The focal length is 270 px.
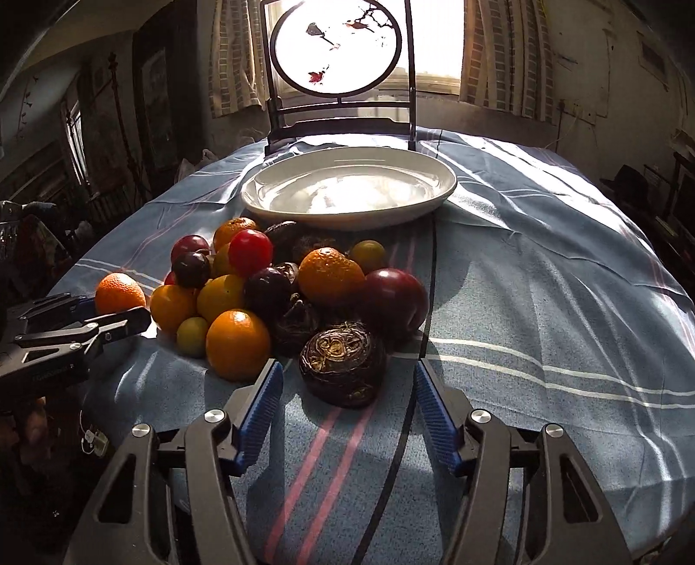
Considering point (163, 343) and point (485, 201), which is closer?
point (163, 343)

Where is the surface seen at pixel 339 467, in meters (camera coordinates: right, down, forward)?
(-0.004, 0.070, 0.093)

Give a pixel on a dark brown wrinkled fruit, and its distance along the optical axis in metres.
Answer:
[342, 365], 0.118 metres

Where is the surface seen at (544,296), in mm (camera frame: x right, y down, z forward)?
(153, 1, 169)

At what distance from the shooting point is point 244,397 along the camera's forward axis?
0.280 feet

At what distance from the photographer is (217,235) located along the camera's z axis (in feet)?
0.698

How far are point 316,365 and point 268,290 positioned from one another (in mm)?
52

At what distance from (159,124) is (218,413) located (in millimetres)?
2024

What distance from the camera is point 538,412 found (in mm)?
103

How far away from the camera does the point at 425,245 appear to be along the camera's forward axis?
0.228 metres

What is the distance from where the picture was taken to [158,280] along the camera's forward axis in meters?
0.222

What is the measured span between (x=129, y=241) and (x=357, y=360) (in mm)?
402

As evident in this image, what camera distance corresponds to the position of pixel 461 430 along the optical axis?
0.069 m

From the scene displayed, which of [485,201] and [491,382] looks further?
[485,201]

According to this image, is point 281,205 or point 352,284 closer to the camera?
point 352,284

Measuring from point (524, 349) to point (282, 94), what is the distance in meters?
1.553

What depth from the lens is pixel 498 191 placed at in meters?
0.325

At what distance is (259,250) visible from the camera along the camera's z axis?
0.160m
